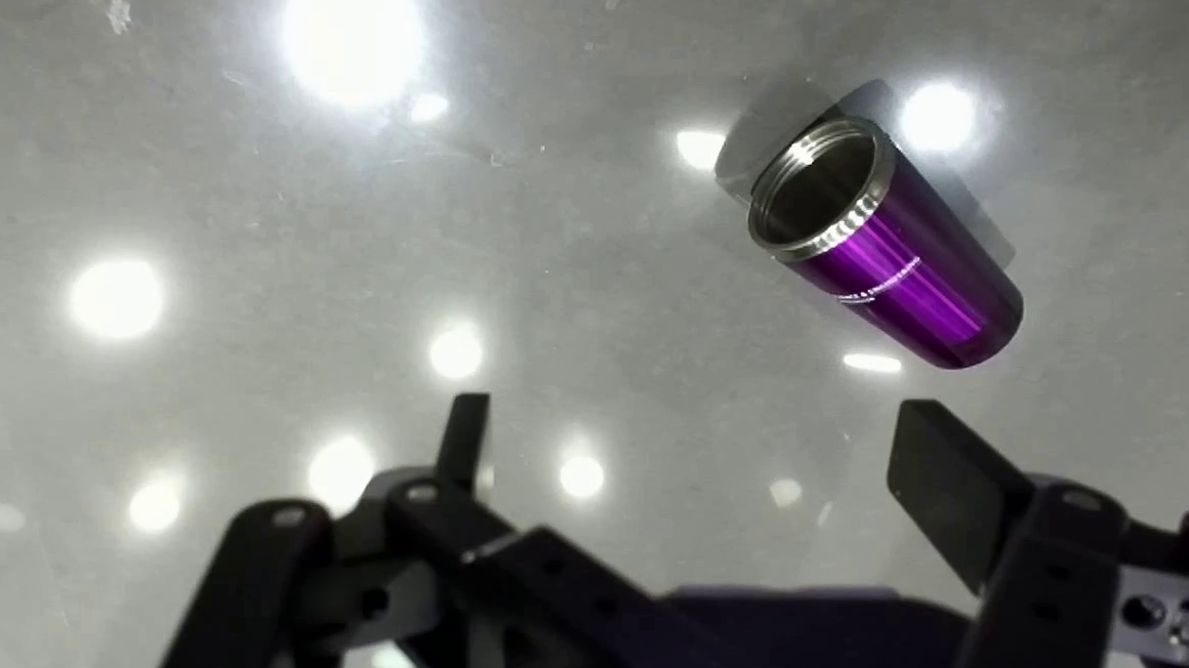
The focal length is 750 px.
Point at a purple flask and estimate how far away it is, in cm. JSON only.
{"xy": [850, 219], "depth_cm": 36.9}
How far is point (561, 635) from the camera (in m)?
0.082
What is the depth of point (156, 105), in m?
0.406
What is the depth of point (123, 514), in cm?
58.2
